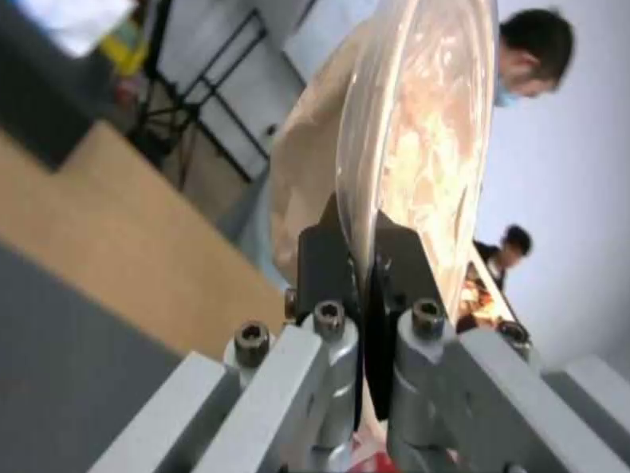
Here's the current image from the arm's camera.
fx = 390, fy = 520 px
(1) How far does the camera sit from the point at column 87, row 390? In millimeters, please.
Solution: roughly 393 millimeters
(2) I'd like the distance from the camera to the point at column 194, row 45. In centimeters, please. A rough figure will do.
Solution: roughly 289 centimeters
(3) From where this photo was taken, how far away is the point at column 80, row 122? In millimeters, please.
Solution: roughly 446 millimeters
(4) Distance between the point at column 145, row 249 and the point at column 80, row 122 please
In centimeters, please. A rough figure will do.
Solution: roughly 17 centimeters
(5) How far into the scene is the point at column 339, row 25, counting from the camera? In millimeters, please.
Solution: roughly 2591 millimeters
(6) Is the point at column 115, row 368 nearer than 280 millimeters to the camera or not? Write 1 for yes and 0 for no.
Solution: 0
